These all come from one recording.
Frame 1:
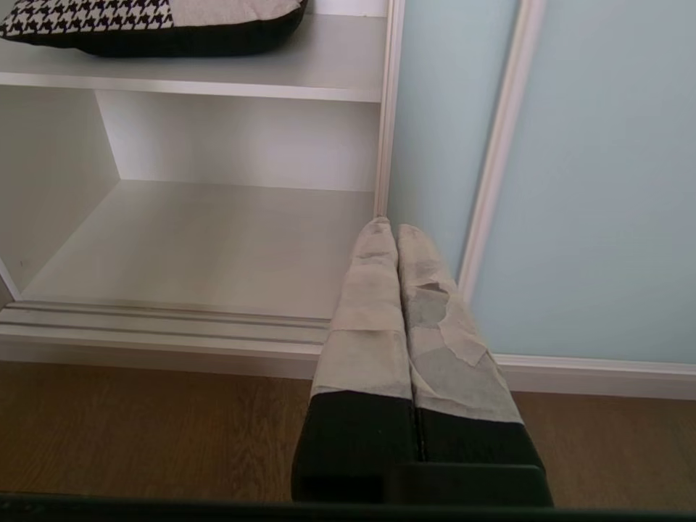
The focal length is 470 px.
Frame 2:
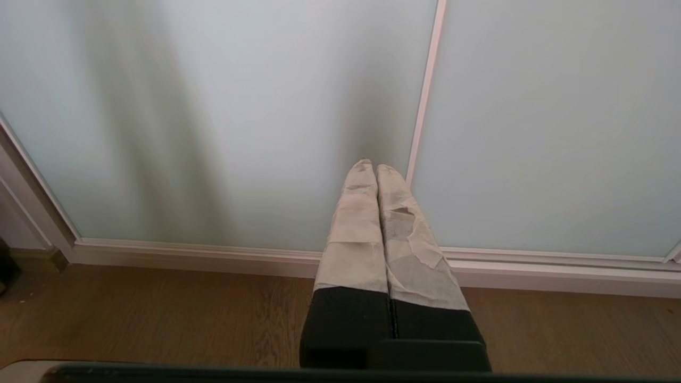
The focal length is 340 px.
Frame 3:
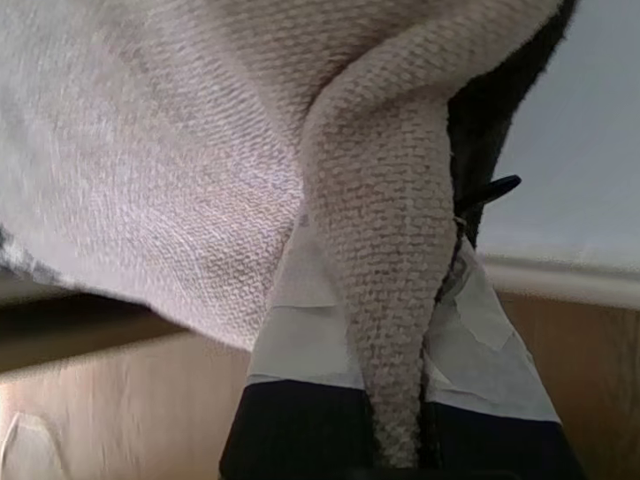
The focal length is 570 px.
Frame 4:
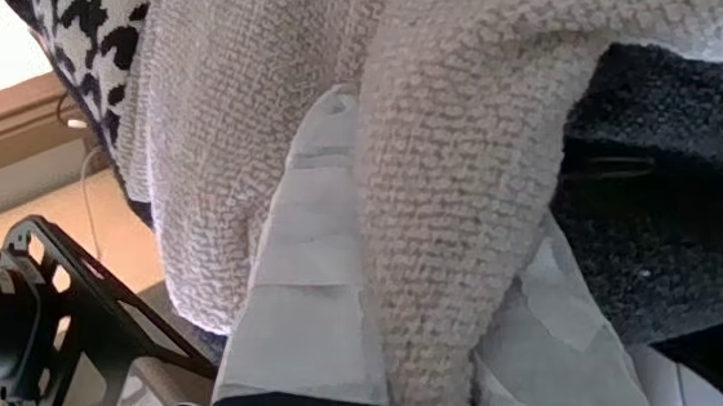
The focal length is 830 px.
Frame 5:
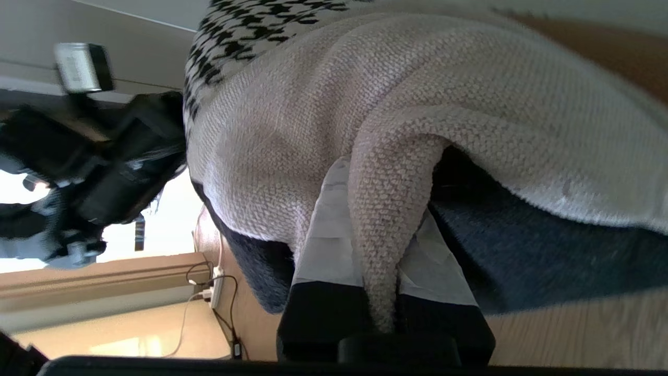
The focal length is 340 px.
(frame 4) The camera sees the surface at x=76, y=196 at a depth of sixty-nine inches.
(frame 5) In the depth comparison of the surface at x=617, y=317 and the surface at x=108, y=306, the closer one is the surface at x=617, y=317.
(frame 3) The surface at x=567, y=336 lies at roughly twenty-six inches from the camera.
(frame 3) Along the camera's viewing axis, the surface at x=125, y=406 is fifty-four inches out.
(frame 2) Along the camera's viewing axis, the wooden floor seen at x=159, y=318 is thirty-one inches out.
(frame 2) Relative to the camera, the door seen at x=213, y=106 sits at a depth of twenty-four inches.
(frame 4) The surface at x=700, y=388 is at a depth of fifteen inches.
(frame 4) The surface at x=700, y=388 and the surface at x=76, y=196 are sixty-one inches apart.
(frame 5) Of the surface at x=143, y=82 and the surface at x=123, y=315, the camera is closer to the surface at x=143, y=82.
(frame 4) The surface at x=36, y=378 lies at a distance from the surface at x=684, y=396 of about seventeen inches.
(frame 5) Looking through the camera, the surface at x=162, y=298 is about sixty-three inches away.
